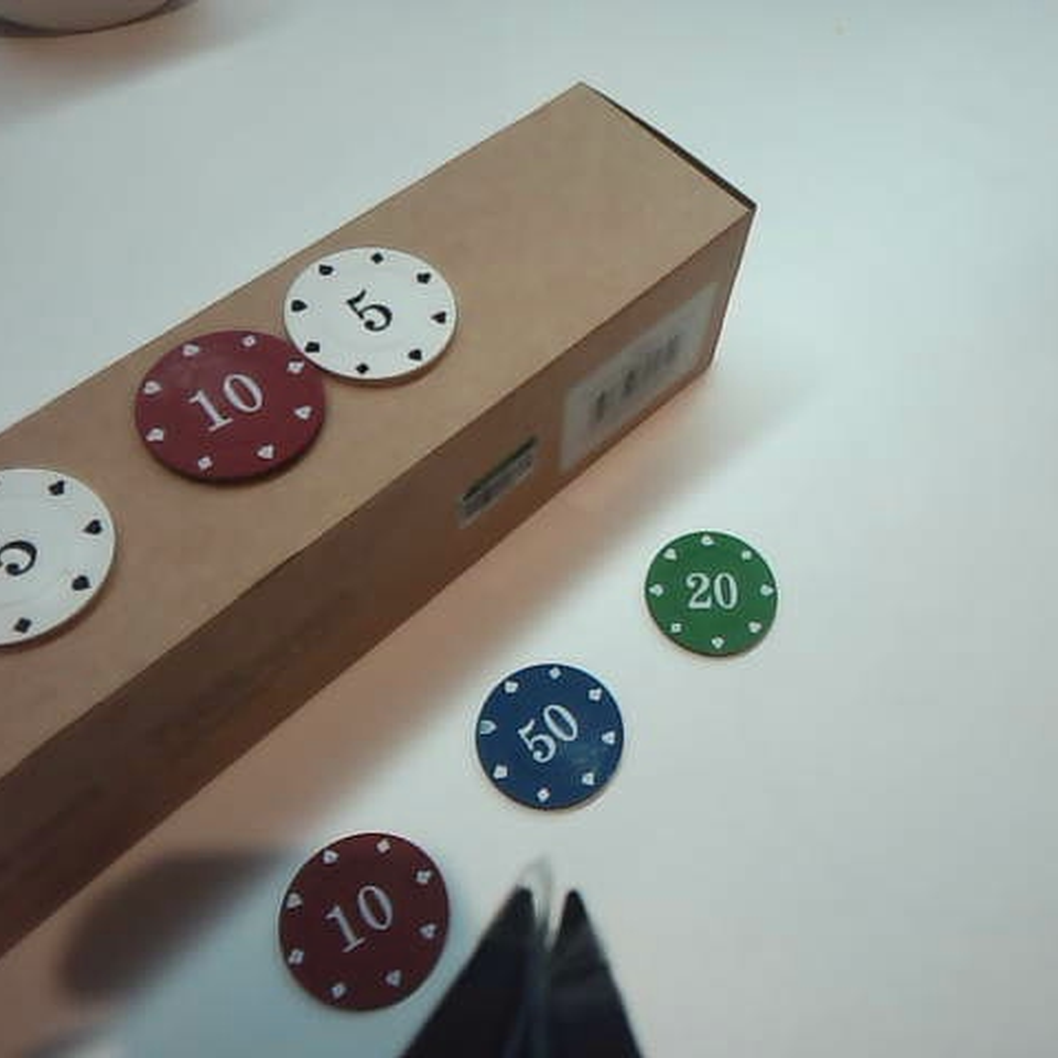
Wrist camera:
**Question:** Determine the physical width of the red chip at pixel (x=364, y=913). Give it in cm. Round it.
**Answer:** 4

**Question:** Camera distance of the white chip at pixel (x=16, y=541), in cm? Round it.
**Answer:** 19

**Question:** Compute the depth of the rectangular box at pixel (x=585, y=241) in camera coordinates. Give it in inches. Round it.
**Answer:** 10

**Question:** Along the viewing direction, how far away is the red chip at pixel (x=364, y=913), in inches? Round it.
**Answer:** 9

